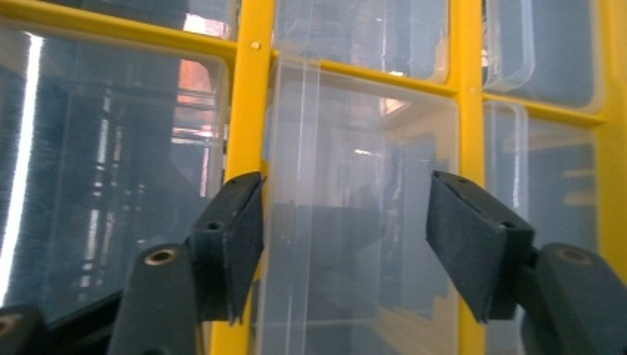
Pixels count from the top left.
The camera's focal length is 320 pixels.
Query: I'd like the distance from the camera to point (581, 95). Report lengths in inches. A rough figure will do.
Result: Somewhere near 7 inches.
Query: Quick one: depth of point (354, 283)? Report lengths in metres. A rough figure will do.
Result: Roughly 0.13 metres.
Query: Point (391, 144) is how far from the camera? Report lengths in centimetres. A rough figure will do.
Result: It's roughly 13 centimetres from the lens.
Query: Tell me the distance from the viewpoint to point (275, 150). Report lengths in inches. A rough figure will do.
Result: Approximately 4 inches.
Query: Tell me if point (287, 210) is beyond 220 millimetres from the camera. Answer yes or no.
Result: No.
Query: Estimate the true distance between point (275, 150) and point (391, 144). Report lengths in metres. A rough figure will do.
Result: My estimate is 0.05 metres.
